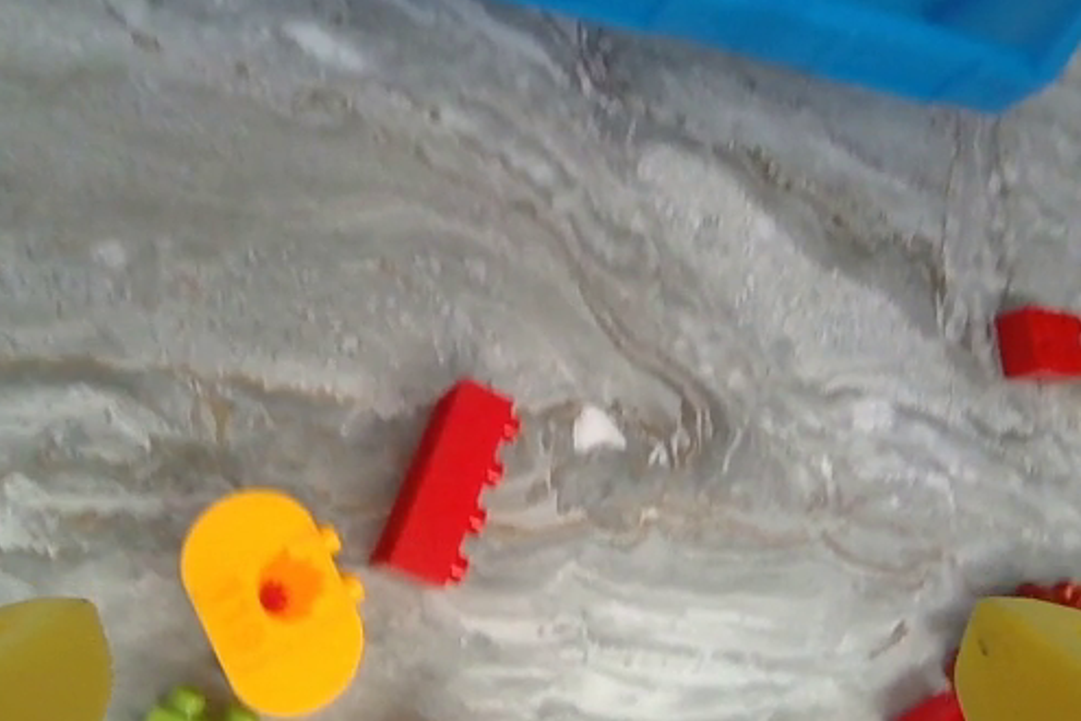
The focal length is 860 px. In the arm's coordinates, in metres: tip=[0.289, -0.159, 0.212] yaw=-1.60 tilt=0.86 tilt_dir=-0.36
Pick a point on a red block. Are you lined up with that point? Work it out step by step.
Red block: at (437, 510)
Where the gripper would land, going straight down: (320, 643)
Offset right in the picture ~ 0.032 m
Offset up in the picture ~ 0.039 m
Picture right, in the arm's axes = (cos(yaw), sin(yaw)) = (cos(-1.60), sin(-1.60)) = (-0.029, -1.000)
Picture up, in the arm's axes = (-sin(yaw), cos(yaw)) = (1.000, -0.029)
Move = offset right * picture right + offset up * picture up = 0.032 * (-0.029, -1.000) + 0.039 * (1.000, -0.029) = (0.038, -0.033) m
Goal = tip + move = (0.289, -0.159) + (0.038, -0.033) = (0.327, -0.192) m
Distance to move = sqrt(0.038**2 + (-0.033)**2) = 0.050 m
Lined up (within 0.02 m)? 0.050 >= 0.02, so no
